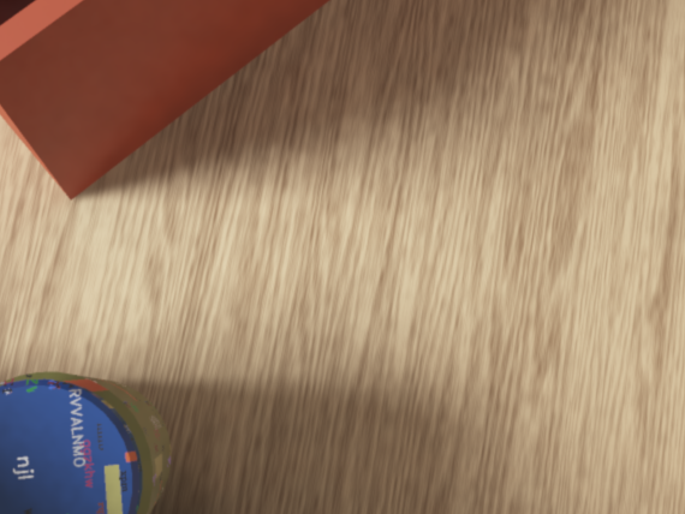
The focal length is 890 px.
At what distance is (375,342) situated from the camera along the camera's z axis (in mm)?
434

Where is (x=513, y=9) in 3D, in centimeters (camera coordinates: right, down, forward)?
(8.9, -13.0, 47.2)

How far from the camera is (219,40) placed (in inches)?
15.22

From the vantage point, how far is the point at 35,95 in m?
0.298

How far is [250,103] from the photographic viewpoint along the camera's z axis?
0.444 metres

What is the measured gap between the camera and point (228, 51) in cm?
40.9

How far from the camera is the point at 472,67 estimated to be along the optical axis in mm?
463

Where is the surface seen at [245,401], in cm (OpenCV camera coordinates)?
(-4.6, 6.8, 42.1)

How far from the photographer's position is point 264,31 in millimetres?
424

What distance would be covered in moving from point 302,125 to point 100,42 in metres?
0.159

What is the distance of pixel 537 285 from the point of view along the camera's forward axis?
1.476ft

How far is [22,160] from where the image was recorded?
42.4 cm

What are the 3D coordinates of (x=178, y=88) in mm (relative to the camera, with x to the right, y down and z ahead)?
(-74, -77, 401)
